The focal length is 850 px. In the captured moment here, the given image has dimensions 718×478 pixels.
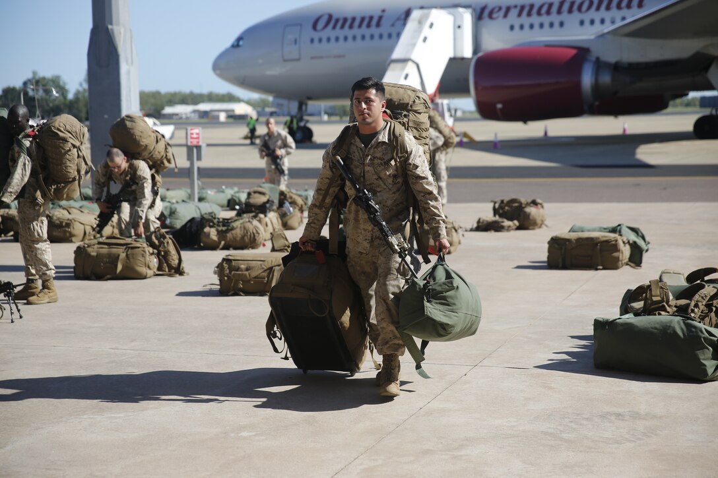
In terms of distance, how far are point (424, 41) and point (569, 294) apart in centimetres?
2076

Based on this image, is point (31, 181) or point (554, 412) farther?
point (31, 181)

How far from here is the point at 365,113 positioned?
5.41m

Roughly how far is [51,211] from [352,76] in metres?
23.7

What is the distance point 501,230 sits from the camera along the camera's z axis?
46.2 feet

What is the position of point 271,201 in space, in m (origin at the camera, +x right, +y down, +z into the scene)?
(-1.48, -0.63, 14.42)

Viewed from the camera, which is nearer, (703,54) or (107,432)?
(107,432)

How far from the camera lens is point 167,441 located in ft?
15.2

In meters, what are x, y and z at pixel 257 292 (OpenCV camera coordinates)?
(-1.08, 0.57, 9.09)

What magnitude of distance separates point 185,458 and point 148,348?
2.65m

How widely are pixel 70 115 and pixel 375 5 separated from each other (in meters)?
28.0

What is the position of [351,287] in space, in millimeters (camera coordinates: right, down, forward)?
(-50, 317, 5625)

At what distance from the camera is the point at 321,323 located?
5.53 m

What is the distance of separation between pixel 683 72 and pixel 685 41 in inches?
48.3

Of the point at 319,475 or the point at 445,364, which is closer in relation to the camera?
the point at 319,475

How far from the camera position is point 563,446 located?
14.6ft

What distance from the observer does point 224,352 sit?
22.0 ft

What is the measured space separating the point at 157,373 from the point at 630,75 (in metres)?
25.4

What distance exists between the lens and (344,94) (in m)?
37.7

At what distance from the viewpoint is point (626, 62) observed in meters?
28.4

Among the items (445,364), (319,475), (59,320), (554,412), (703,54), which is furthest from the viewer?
(703,54)

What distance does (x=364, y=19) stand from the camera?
114 feet

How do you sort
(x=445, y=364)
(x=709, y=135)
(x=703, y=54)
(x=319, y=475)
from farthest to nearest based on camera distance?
(x=709, y=135), (x=703, y=54), (x=445, y=364), (x=319, y=475)
